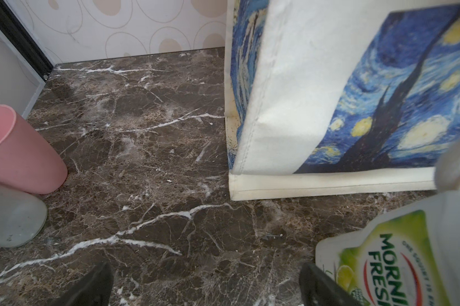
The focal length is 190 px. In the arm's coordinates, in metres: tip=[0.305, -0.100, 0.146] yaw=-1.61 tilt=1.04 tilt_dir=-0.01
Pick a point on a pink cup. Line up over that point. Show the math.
Pink cup: pixel (5, 159)
Spot straight below the gripper: (212, 285)
Gap right in the picture ≈ -0.221 m
Gap up in the picture ≈ 0.109 m
Picture right, in the arm's axes = (cos(yaw), sin(yaw)) = (cos(-1.61), sin(-1.61)) = (-0.039, -0.999)
Picture up, in the arm's axes = (-sin(yaw), cos(yaw)) = (0.999, -0.039)
Move = gap right * picture right + gap up * picture up = -0.221 * (-0.039, -0.999) + 0.109 * (0.999, -0.039) = (0.118, 0.217) m
Target = tip + move = (0.305, -0.100) + (0.118, 0.217) = (0.423, 0.117) m
Length of the move = sqrt(0.118^2 + 0.217^2) = 0.247 m
Lined up already (within 0.02 m)? 0.247 >= 0.02, so no
